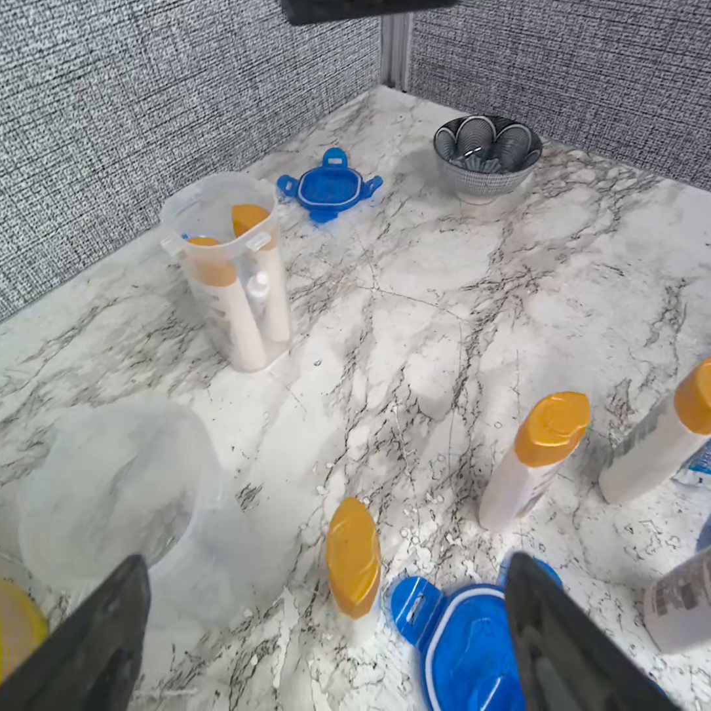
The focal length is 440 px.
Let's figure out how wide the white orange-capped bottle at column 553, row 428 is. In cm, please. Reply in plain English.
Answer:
2.5cm, roughly.
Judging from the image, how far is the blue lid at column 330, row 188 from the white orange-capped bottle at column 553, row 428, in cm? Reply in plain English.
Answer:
Somewhere around 38.2cm.
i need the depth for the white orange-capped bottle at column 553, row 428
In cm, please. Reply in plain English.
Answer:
About 20.8cm from the camera.
